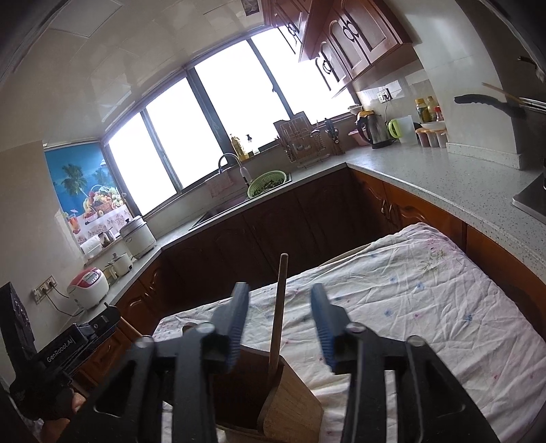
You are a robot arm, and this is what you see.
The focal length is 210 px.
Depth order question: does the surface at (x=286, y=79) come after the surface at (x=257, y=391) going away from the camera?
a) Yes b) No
a
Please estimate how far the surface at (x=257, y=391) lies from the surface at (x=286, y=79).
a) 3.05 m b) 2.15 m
b
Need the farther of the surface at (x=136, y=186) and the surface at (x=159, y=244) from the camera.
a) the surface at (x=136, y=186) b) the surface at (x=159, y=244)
a
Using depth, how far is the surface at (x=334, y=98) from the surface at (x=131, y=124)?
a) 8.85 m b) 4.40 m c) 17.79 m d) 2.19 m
d
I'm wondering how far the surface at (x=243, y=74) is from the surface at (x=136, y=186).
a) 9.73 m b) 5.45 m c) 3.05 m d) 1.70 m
d
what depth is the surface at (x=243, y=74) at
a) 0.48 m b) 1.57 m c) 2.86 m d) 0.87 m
b
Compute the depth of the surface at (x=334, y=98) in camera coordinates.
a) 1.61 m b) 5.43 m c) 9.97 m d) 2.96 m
a
